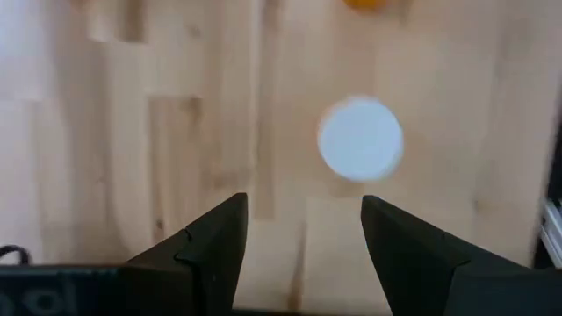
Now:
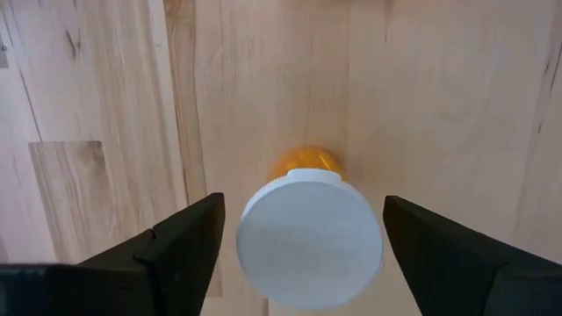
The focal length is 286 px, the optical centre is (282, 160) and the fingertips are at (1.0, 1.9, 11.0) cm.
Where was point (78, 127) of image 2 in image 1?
[186, 88]
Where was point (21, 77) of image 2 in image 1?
[153, 50]
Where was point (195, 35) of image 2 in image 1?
[277, 31]
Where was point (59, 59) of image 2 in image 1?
[182, 39]
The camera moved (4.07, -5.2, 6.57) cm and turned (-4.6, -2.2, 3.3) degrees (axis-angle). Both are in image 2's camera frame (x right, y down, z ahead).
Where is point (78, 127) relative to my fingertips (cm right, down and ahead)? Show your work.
Same point in image 1: (186, 88)
Lens distortion: small
Without the rotation = (186, 88) rotated by (4.6, 2.2, -3.3) degrees = (191, 70)
Parallax in x = 191 − 78 = 113 px
Pixels from centre = 191 − 282 = -91 px
Depth = (focal length × move right − pixels from centre × move ahead) ÷ parallax = (286 × 4.07 − (-91) × 6.57) ÷ 113 = (1164.02 − (-597.87)) ÷ 113 = 1761.89 ÷ 113 = 15.6 cm
Right of the camera ≈ -11.3 cm
Down from the camera ≈ -1.8 cm
From the fingertips = (right, down, depth) − fingertips = (-11.3, -1.8, 15.6) − (1.0, 1.9, 11.0) = (-12.3, -3.7, 4.6) cm
Between the fingers? no
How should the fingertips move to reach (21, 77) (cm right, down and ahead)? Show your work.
Same point in image 1: (153, 50)
Lens distortion: small
Without the rotation = (153, 50) rotated by (4.6, 2.2, -3.3) degrees = (155, 32)
Parallax in x = 155 − 21 = 134 px
Pixels from centre = 155 − 282 = -127 px
Depth = (focal length × move right − pixels from centre × move ahead) ÷ parallax = (286 × 4.07 − (-127) × 6.57) ÷ 134 = (1164.02 − (-834.39)) ÷ 134 = 1998.41 ÷ 134 = 14.9 cm
Right of the camera ≈ -13.8 cm
Down from the camera ≈ -4.4 cm
From the fingertips = (right, down, depth) − fingertips = (-13.8, -4.4, 14.9) − (1.0, 1.9, 11.0) = (-14.8, -6.3, 3.9) cm
Between the fingers? no
